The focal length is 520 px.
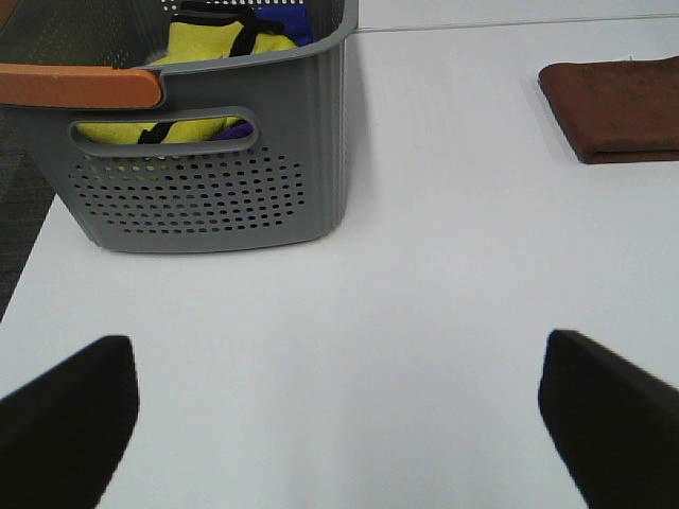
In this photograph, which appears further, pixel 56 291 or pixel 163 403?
pixel 56 291

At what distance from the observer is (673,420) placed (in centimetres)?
8.0

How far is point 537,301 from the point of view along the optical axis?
0.40 metres

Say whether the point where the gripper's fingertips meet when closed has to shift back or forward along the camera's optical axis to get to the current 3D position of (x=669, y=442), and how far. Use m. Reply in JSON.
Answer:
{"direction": "back", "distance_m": 0.042}

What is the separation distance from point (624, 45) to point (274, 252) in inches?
18.68

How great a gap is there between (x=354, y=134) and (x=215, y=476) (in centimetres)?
33.6

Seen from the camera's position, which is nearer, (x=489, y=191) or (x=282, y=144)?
(x=282, y=144)

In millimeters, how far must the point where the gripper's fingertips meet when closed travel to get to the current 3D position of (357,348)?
265

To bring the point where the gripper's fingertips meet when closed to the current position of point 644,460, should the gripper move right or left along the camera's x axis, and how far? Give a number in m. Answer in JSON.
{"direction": "right", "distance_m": 0.050}

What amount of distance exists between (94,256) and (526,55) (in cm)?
49.9

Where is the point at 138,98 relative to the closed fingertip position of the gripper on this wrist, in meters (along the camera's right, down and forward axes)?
(-0.113, -0.108, 0.180)

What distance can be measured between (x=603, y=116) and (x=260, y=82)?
1.145 ft

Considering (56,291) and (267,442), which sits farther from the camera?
(56,291)

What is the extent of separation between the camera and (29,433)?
0.269 feet

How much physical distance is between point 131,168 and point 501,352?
11.27 inches

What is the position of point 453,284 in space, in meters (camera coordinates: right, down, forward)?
(0.091, 0.042, 0.410)

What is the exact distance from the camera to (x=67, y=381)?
0.09 m

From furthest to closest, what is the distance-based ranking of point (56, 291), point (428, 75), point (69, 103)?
point (428, 75), point (56, 291), point (69, 103)

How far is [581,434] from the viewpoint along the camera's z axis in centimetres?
10.5

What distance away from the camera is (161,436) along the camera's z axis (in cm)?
34.6

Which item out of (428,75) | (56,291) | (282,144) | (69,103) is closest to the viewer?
(69,103)

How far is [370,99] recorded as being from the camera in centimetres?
56.2

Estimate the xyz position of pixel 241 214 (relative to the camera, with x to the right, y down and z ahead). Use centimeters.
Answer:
(-7.3, -1.3, 40.0)

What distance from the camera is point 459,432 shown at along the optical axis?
34.0 cm

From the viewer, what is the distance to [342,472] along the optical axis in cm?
32.8

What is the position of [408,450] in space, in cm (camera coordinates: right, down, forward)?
(4.5, 13.9, 33.5)

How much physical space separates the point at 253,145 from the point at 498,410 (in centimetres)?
23.8
